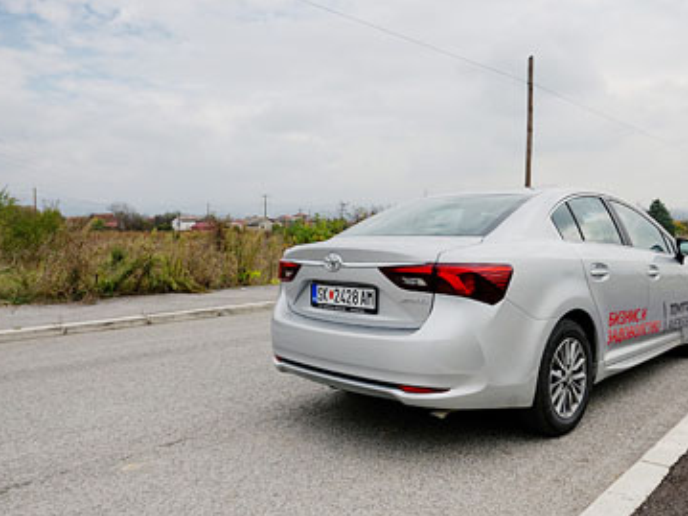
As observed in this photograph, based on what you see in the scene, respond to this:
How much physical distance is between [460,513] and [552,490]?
528 mm

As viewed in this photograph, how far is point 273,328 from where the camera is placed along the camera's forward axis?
401 centimetres

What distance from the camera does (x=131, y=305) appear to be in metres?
9.62

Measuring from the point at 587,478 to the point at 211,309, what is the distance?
7.00 metres

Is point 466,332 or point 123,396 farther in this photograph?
point 123,396

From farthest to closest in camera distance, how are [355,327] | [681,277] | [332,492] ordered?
[681,277] > [355,327] > [332,492]

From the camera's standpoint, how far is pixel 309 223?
1637 centimetres

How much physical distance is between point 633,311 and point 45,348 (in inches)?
234

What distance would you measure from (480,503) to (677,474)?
106 centimetres

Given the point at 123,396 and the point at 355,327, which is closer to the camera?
the point at 355,327

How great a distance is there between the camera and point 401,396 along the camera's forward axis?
320cm

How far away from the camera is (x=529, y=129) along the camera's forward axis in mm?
27468

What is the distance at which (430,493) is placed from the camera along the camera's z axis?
289 centimetres

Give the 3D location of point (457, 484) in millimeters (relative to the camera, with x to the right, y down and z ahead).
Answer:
(564, 1122, 2994)

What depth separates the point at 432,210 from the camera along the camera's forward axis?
4.39 metres

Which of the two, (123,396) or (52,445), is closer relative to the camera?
(52,445)

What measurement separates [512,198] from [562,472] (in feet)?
6.15

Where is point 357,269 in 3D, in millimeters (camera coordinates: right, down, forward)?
(81, 66, 3474)

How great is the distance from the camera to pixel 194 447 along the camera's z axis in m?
3.59

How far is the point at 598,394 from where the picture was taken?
14.7ft

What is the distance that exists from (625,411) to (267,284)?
381 inches

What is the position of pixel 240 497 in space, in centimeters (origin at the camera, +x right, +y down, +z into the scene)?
(-48, 113, 291)

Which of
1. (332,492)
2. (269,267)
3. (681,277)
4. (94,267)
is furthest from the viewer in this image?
(269,267)
